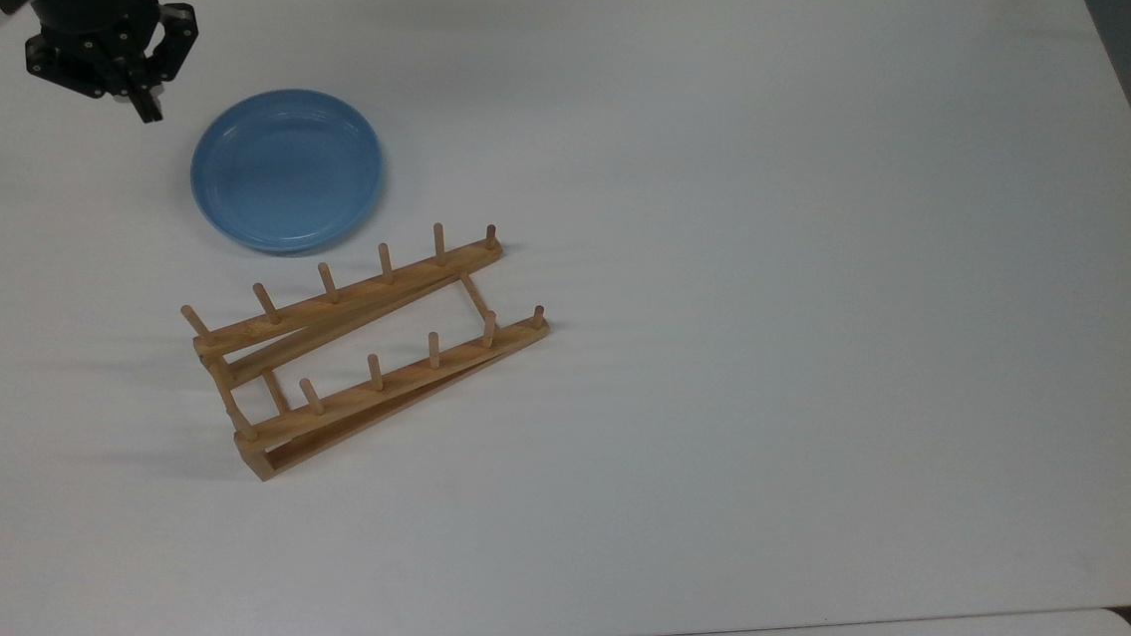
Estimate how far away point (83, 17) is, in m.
0.598
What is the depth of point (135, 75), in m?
0.686
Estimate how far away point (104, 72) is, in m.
0.668
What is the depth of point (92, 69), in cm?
69.2
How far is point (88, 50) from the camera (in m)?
0.643
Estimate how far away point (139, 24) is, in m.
0.648
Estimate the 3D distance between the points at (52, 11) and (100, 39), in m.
0.057
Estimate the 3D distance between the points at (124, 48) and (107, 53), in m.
0.019
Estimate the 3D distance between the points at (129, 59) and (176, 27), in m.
0.043
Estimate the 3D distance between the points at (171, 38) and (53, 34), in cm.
8.0
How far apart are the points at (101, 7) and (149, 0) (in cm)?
5.1
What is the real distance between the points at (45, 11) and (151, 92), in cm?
12.3
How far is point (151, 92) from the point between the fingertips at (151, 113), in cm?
3.3
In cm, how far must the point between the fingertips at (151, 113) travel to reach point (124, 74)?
4.7
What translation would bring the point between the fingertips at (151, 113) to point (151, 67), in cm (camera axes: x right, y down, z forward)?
1.7, -2.8, -4.5
